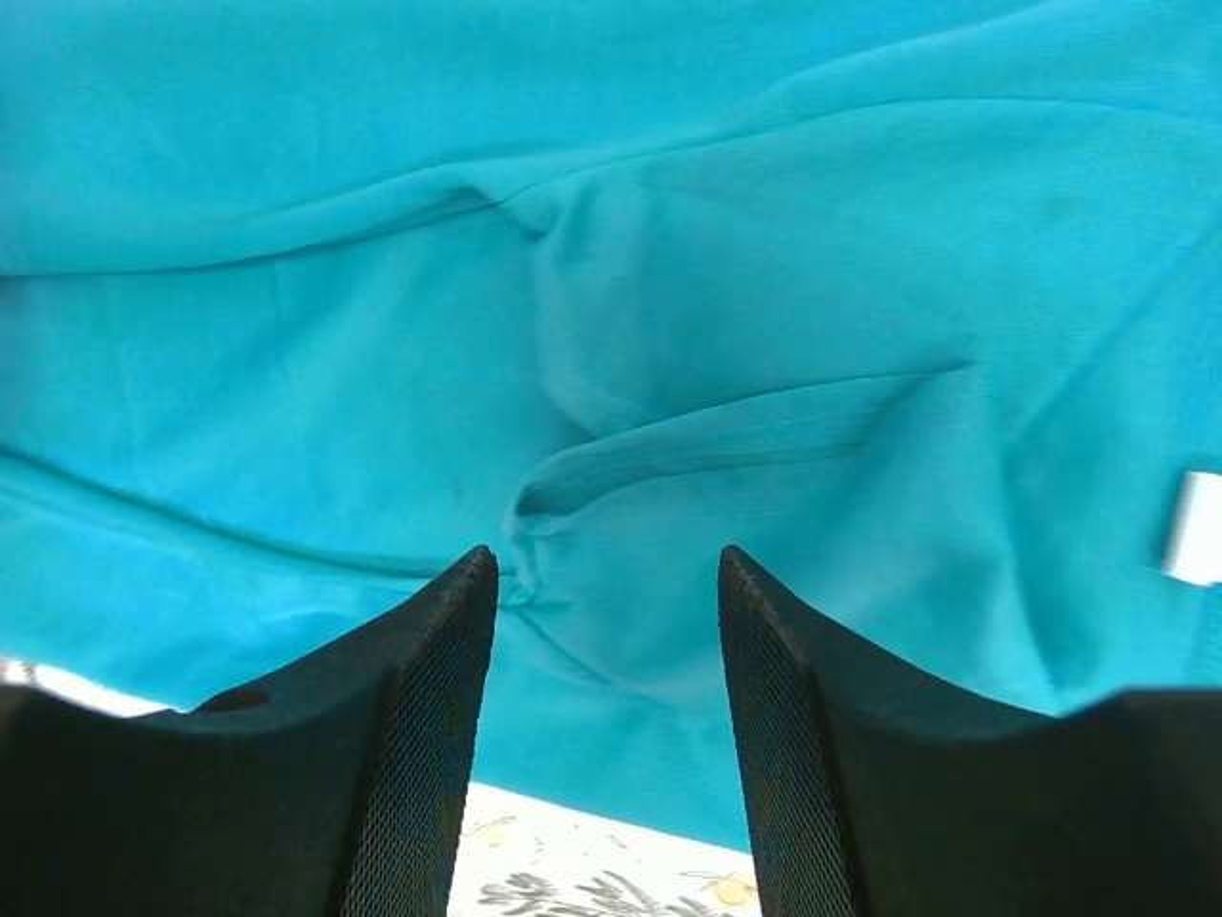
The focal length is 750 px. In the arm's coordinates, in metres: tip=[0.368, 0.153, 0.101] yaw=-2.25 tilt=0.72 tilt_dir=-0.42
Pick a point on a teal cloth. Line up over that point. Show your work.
Teal cloth: pixel (604, 291)
Where the gripper would land: (666, 482)
Offset right in the image ~ -0.016 m
Offset up in the image ~ 0.056 m
Image right, in the arm's axes = (cos(yaw), sin(yaw)) = (cos(-2.25), sin(-2.25)) = (-0.628, -0.778)
Image up, in the arm's axes = (-sin(yaw), cos(yaw)) = (0.778, -0.628)
Move = offset right * image right + offset up * image up = -0.016 * (-0.628, -0.778) + 0.056 * (0.778, -0.628) = (0.054, -0.023) m
Target = tip + move = (0.368, 0.153) + (0.054, -0.023) = (0.422, 0.130) m
Distance to move = sqrt(0.054**2 + (-0.023)**2) = 0.059 m
Lined up before moving (within 0.02 m)? 0.059 >= 0.02, so no
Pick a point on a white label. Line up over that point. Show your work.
White label: pixel (1190, 554)
Where the gripper would land: (666, 482)
Offset right in the image ~ 0.133 m
Offset up in the image ~ -0.008 m
Image right, in the arm's axes = (cos(yaw), sin(yaw)) = (cos(-2.25), sin(-2.25)) = (-0.628, -0.778)
Image up, in the arm's axes = (-sin(yaw), cos(yaw)) = (0.778, -0.628)
Move = offset right * image right + offset up * image up = 0.133 * (-0.628, -0.778) + (-0.008) * (0.778, -0.628) = (-0.090, -0.098) m
Target = tip + move = (0.368, 0.153) + (-0.090, -0.098) = (0.278, 0.055) m
Distance to move = sqrt((-0.090)**2 + (-0.098)**2) = 0.133 m
Lined up before moving (within 0.02 m)? 0.133 >= 0.02, so no
